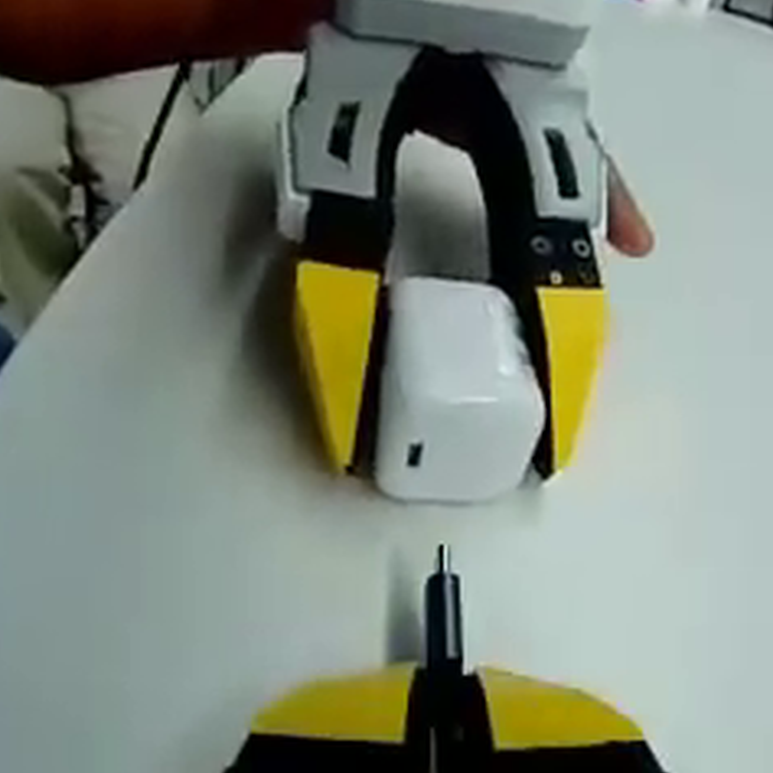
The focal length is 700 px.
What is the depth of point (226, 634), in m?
0.132
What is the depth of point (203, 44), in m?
0.279
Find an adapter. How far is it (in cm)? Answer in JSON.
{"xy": [458, 396], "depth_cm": 15.3}
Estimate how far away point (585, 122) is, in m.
0.202
